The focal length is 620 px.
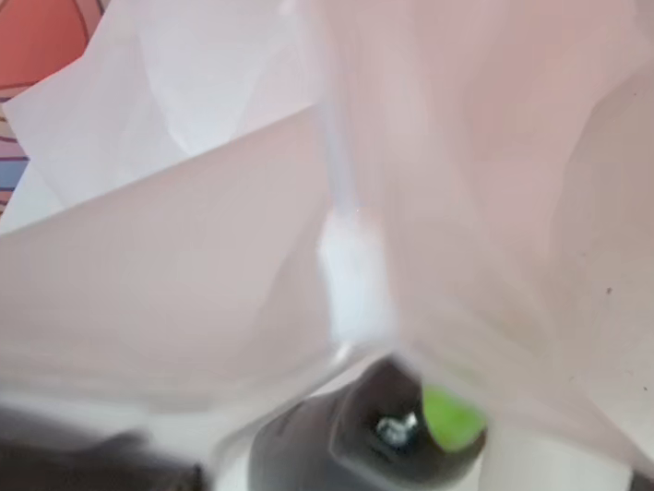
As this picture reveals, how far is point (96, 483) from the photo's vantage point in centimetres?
11.0

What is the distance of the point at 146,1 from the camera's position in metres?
0.395

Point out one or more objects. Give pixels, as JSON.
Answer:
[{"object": "eggplant", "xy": [353, 473]}]

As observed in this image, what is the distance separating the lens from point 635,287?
0.219m

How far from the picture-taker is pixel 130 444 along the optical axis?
0.117 meters

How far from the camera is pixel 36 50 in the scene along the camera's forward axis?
572mm
